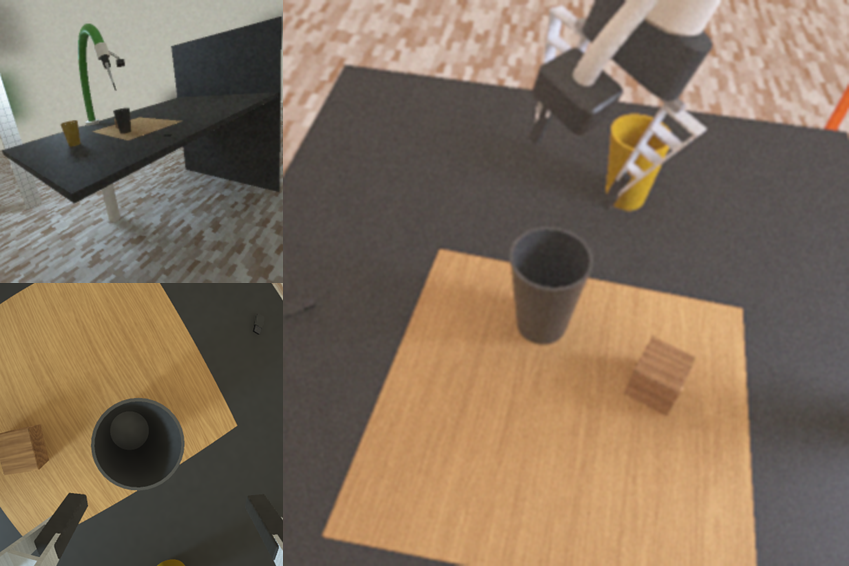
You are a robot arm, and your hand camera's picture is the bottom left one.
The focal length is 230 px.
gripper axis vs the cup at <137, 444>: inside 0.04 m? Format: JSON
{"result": false}

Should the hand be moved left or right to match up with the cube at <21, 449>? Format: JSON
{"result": "left"}

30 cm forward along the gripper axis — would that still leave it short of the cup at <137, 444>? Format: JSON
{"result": false}

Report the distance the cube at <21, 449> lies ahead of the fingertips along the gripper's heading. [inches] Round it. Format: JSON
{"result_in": 5}

